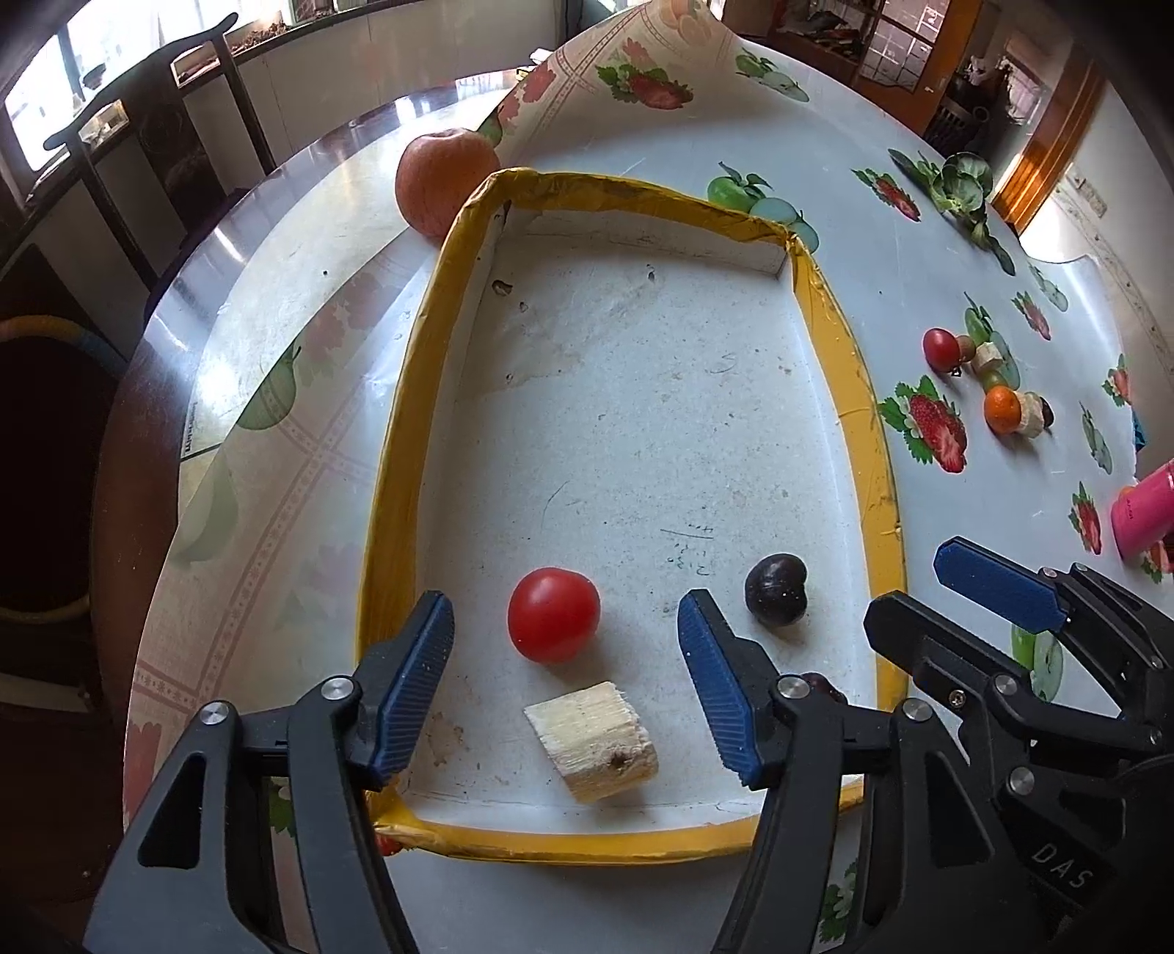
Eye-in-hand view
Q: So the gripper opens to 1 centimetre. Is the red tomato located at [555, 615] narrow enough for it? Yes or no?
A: no
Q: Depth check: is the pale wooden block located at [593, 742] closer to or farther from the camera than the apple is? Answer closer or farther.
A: closer
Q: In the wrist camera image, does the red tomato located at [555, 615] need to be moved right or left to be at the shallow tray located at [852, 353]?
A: right
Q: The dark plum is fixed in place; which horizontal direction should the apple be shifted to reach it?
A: right
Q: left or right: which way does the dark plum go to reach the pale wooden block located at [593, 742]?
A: left
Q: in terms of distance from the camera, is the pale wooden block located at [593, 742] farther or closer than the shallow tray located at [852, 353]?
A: closer
